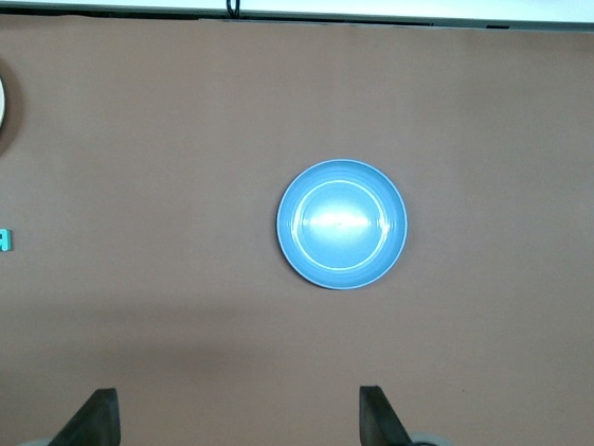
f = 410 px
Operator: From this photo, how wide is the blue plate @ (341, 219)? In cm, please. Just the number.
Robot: 19.6
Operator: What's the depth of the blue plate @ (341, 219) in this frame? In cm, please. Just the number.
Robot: 63.6
